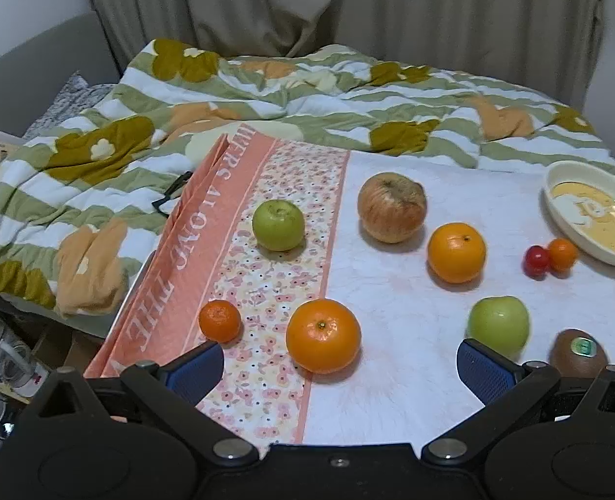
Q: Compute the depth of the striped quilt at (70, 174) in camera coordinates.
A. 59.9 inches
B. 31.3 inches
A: B.
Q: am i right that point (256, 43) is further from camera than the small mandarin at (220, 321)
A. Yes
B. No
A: A.
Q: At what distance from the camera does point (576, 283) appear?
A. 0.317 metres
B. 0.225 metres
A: A.
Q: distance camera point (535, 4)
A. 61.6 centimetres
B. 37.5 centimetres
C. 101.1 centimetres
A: C.
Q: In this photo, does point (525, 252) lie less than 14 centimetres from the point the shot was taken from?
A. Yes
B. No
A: B.
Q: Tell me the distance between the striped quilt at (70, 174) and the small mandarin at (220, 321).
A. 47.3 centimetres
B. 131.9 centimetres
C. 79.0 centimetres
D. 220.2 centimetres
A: C.
